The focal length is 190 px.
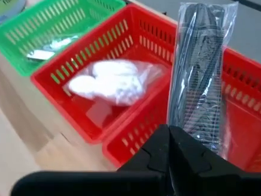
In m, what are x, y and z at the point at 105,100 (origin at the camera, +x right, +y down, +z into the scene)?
(-0.025, 0.002, 0.196)

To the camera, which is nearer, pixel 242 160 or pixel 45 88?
pixel 242 160

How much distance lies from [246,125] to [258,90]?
39 mm

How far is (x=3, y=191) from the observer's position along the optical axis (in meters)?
0.215

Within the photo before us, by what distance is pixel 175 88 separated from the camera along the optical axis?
120 millimetres

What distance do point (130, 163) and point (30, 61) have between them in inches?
10.97

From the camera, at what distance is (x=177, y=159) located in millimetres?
80

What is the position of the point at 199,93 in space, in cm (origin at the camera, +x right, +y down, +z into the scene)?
(4.3, -0.3, 11.8)

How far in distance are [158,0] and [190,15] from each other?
1.762m

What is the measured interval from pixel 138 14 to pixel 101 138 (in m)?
0.165

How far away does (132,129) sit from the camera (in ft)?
0.564

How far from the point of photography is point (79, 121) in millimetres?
189

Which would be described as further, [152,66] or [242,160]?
[152,66]

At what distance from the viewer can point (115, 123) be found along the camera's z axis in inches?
6.53

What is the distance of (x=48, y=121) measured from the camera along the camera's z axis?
0.250 m

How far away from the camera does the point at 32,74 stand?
21.3 centimetres

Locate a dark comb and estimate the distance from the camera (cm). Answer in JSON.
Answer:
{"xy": [197, 62], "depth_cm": 12.1}
